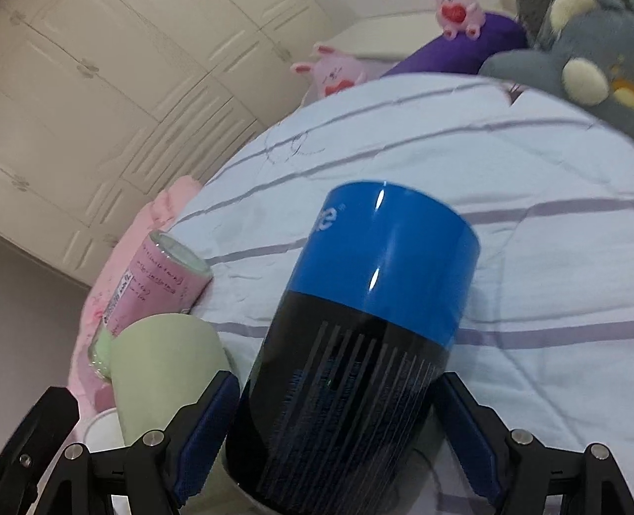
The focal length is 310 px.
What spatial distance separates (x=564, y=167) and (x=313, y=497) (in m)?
0.181

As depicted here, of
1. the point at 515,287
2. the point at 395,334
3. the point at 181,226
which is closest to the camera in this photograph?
the point at 395,334

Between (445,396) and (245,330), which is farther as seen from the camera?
(245,330)

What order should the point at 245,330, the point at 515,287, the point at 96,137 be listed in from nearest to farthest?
the point at 515,287, the point at 245,330, the point at 96,137

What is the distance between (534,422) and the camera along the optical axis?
77 mm

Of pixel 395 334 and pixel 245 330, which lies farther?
pixel 245 330

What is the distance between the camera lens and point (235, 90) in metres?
1.595

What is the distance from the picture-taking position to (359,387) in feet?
0.255

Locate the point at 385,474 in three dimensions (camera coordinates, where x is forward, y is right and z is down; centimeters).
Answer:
(7.7, 2.1, 6.8)

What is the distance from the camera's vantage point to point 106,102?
1.263 metres

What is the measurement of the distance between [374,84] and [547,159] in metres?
0.188

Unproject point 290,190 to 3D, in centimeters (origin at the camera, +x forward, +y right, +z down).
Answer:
(24.1, -2.2, -5.4)

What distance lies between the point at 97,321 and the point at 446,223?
4.337 feet

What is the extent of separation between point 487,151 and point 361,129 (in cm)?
10.8

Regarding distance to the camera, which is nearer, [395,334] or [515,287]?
[395,334]

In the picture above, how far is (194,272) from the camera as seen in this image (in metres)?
0.225

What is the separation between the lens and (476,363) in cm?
10.2

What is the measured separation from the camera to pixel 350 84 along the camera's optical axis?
47.2cm

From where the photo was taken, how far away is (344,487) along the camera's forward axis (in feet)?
0.235

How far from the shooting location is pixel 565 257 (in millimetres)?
97

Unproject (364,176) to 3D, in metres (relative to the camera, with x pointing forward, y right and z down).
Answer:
(0.196, 0.031, -0.054)

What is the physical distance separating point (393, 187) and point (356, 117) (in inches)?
7.01

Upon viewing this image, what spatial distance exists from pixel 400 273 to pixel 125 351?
14.8 cm
